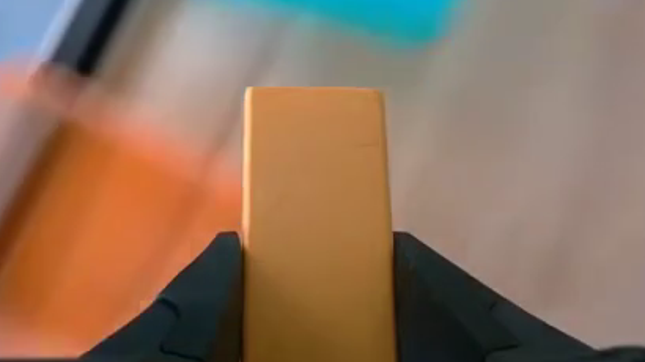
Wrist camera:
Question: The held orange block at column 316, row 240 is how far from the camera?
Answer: About 0.093 m.

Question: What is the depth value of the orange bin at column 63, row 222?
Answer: About 0.264 m.

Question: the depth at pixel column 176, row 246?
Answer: About 0.250 m.

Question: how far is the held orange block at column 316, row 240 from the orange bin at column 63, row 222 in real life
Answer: About 0.221 m.

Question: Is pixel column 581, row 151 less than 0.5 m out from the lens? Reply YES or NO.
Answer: YES.

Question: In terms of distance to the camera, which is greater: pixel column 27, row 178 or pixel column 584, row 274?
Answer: Pixel column 27, row 178.

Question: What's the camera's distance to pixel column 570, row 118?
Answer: About 0.229 m.

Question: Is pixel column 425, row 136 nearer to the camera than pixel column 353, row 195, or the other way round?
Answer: Pixel column 353, row 195.

